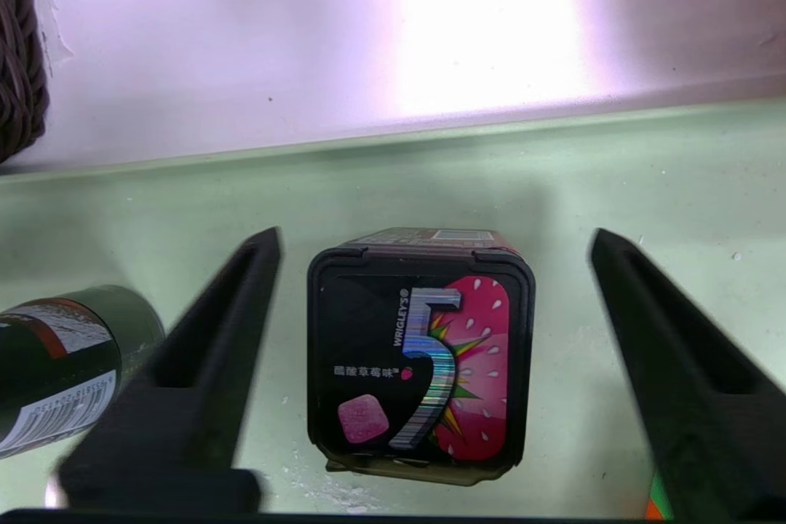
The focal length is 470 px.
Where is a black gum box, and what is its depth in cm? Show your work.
Position in the image: (423, 292)
Opposite edges: (308, 352), (529, 359)
Size in pixels = sqrt((529 - 308)^2 + (359 - 352)^2) = 221 px
Actual size ≈ 4.0 cm
Depth = focal length * actual size / size in pixels = 470 * 4.0 / 221 = 8.5 cm
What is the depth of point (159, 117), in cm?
17.7
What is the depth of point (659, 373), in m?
0.08
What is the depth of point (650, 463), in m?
0.16
